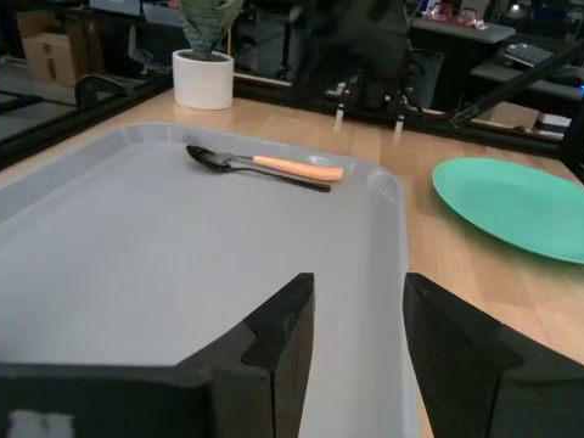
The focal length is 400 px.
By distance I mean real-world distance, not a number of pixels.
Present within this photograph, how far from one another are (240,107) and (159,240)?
1.357 ft

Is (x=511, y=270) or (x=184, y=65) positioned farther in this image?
(x=184, y=65)

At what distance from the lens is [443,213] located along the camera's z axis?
476 millimetres

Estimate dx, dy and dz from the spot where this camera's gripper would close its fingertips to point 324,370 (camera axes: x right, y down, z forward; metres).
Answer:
(0.003, 0.079, 0.146)

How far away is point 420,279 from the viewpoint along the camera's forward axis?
0.10 m

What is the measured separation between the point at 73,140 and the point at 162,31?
1.69m

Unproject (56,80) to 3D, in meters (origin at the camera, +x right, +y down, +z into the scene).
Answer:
(-1.643, -0.969, 2.880)

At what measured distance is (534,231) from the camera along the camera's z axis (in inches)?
18.44

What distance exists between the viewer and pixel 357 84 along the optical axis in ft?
2.31

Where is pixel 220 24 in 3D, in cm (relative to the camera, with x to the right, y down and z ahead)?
(-11.0, -30.3, 62.4)

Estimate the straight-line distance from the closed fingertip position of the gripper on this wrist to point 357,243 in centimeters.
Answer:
28.6

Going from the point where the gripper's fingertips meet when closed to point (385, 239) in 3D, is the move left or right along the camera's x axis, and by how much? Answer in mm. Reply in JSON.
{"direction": "right", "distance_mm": 76}

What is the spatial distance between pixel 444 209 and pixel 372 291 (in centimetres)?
21.3

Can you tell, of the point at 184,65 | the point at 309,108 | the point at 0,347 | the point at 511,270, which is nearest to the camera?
the point at 0,347

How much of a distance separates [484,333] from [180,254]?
0.30 metres

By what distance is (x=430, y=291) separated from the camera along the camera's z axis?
8.8 centimetres

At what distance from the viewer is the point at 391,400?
0.742ft

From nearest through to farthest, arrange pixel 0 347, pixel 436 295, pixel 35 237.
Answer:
pixel 436 295 → pixel 0 347 → pixel 35 237

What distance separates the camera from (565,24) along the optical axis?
2807mm

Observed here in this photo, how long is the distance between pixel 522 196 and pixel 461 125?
0.25m

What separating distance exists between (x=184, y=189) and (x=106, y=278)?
15.3 cm

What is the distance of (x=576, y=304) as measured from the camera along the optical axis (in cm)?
35.0

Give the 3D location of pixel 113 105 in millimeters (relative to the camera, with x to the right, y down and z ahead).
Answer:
(-248, -159, 569)

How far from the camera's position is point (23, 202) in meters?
0.36

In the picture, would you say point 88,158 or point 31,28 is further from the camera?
point 31,28

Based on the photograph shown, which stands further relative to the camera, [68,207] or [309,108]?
[309,108]

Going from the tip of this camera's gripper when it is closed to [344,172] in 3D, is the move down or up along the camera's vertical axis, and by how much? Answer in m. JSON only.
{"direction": "up", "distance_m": 0.082}
